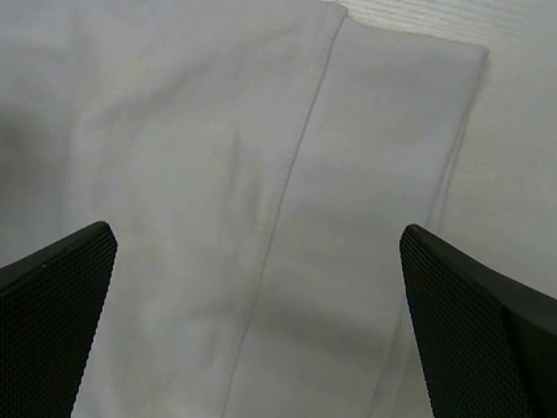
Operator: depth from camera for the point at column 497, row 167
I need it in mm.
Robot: ~225 mm
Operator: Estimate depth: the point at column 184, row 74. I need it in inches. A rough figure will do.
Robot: ~10 in
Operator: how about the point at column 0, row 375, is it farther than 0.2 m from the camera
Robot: No
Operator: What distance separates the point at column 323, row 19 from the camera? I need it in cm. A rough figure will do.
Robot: ~23 cm
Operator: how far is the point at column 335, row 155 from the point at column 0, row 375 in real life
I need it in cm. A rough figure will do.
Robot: ~18 cm
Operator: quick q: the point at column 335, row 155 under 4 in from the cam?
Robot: No
